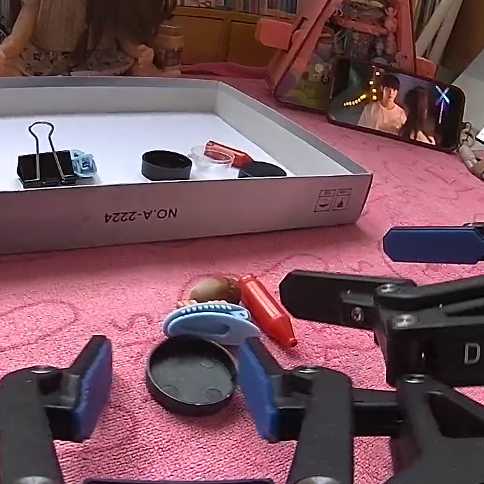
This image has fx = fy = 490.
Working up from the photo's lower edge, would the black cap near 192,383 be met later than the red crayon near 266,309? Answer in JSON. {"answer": "no"}
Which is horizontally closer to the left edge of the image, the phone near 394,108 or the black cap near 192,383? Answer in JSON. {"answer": "the black cap"}
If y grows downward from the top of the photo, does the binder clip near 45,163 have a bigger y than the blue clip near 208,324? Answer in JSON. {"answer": "no"}
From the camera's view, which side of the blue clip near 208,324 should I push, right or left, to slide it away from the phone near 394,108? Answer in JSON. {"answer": "right"}
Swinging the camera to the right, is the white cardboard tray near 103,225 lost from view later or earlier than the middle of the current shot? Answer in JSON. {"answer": "earlier"}
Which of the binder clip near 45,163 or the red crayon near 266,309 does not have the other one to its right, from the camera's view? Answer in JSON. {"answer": "the red crayon"}
